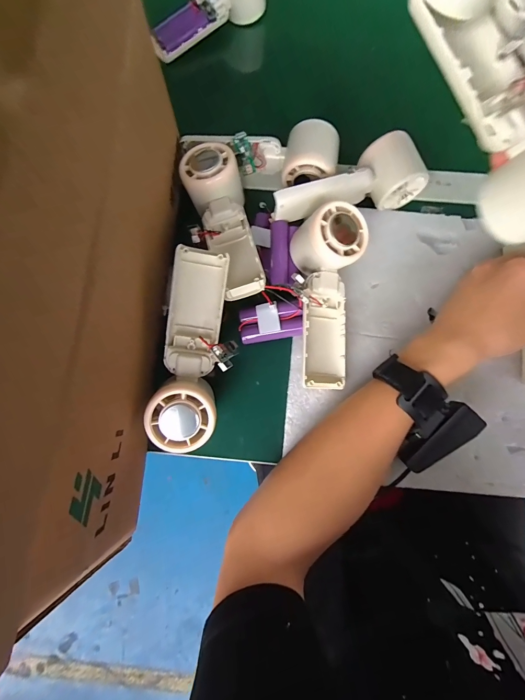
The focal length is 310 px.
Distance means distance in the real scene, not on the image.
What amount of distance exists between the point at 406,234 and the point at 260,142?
18.2cm

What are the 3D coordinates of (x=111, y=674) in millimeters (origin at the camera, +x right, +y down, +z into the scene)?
(-415, 891, 865)

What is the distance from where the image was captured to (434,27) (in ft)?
0.596

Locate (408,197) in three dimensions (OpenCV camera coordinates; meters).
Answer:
(0.161, -0.168, 0.347)

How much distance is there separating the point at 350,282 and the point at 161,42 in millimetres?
395

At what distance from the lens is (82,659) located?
0.862 meters

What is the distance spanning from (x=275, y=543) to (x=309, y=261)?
0.766 ft

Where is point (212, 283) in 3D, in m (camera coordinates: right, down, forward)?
(-0.043, -0.058, 0.272)

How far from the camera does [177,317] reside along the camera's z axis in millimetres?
272

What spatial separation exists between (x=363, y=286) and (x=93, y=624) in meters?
1.193

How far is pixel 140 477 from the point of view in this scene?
0.279m

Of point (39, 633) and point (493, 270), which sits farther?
point (39, 633)

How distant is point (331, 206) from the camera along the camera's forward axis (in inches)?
10.87

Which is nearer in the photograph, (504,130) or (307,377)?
(504,130)

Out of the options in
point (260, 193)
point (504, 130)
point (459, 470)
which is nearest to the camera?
point (504, 130)

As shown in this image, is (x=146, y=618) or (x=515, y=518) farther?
(x=146, y=618)

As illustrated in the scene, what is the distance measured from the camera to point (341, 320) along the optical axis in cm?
30.4

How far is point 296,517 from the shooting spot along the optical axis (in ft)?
0.751

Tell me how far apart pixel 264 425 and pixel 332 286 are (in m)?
0.147

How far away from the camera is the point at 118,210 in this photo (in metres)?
0.295

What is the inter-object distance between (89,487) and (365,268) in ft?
1.000

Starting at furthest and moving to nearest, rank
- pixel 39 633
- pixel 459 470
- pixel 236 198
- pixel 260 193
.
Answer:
1. pixel 39 633
2. pixel 260 193
3. pixel 236 198
4. pixel 459 470

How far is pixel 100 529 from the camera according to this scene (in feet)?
0.685
